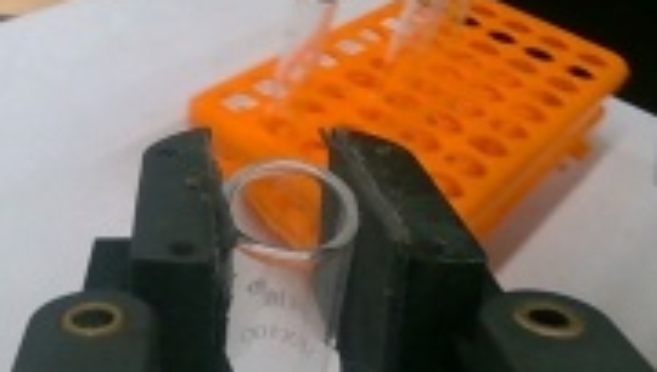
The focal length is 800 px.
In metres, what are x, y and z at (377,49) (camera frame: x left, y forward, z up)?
(-0.024, 0.417, 0.070)

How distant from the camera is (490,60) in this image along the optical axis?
0.433m

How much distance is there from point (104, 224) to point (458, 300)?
276mm

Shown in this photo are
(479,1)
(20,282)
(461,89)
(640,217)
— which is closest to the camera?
(20,282)

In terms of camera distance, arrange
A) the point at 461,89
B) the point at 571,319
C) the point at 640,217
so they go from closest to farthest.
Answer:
1. the point at 571,319
2. the point at 461,89
3. the point at 640,217

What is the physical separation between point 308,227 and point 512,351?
3.0 cm

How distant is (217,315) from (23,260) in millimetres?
252

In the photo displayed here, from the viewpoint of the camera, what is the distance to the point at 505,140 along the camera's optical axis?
37.3 centimetres

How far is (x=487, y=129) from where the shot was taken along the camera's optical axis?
1.236 feet

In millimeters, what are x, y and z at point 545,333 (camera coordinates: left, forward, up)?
(-19, 75, -13)

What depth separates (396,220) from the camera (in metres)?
0.087

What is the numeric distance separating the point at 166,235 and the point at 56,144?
0.310 meters

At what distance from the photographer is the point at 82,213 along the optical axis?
33.7 centimetres

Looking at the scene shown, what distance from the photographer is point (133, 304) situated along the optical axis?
0.242 ft

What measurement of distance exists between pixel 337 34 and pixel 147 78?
0.107 meters

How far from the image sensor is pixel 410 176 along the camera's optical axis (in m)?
0.097

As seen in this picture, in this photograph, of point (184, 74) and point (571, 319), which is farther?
point (184, 74)

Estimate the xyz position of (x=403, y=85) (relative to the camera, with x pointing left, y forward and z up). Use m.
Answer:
(-0.034, 0.391, 0.048)

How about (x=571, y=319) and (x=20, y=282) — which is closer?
(x=571, y=319)

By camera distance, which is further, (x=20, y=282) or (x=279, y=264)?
(x=20, y=282)

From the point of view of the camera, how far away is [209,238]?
0.270ft

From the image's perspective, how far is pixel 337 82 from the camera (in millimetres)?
380

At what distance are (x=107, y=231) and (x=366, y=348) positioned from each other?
0.860 ft
